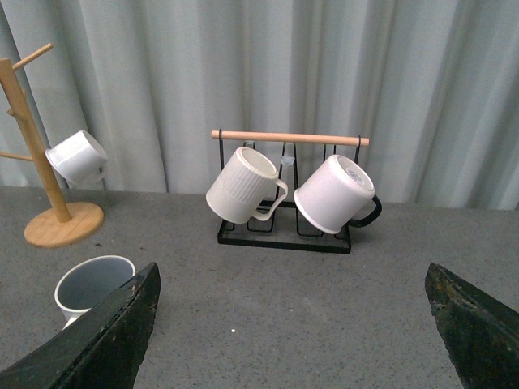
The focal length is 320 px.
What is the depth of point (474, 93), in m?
0.573
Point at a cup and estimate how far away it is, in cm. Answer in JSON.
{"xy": [246, 180], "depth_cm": 47.0}
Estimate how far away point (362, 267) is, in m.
0.504
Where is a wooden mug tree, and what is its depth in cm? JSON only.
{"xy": [63, 224], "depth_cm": 58.7}
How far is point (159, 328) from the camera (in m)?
0.410
